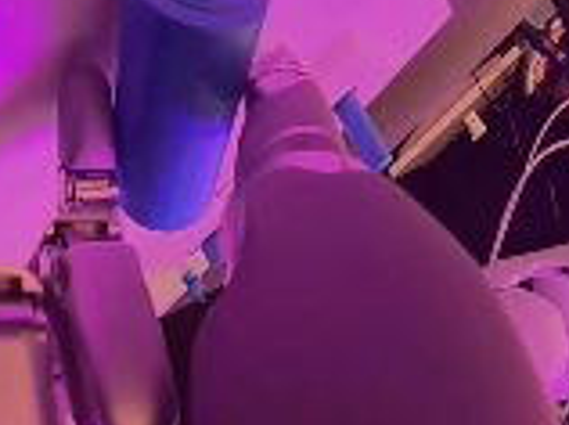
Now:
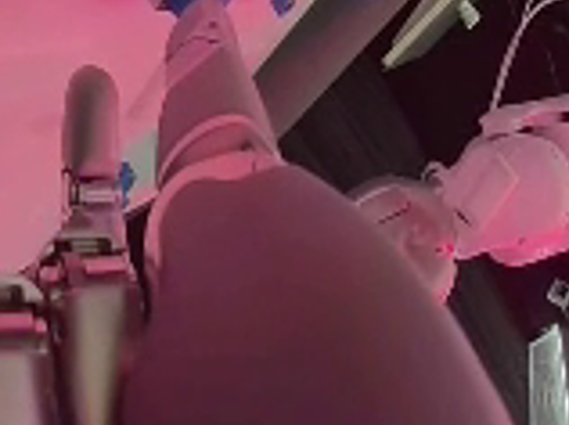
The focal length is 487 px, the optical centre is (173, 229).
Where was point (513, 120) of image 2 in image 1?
[512, 275]
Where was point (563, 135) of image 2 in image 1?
[561, 290]
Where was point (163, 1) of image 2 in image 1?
hidden
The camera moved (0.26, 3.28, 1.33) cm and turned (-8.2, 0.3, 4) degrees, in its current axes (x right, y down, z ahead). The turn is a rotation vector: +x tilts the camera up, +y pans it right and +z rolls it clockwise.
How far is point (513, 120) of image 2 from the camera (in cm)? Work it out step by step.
In image 1: (512, 275)
Lens distortion: too large to triangulate
Estimated depth ≈ 35.2 cm
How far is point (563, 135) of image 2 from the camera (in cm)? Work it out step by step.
In image 1: (561, 290)
Lens distortion: too large to triangulate
Estimated depth ≈ 33.8 cm
